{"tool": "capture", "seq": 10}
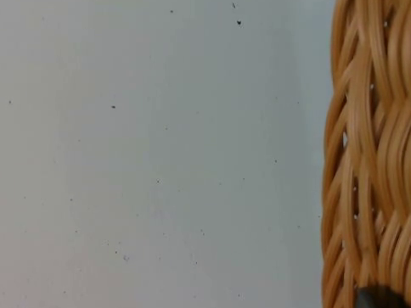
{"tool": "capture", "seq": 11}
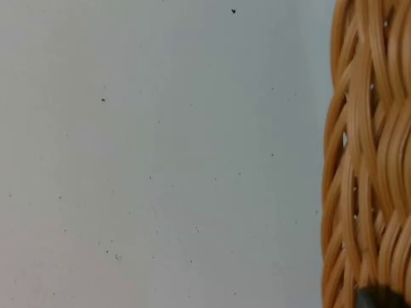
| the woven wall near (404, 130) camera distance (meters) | 0.107 |
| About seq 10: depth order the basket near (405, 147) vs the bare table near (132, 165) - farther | bare table |
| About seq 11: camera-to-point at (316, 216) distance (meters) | 0.319 |
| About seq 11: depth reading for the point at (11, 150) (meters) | 0.253 |
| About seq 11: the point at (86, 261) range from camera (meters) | 0.265 |
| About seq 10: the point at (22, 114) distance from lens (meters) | 0.264 |
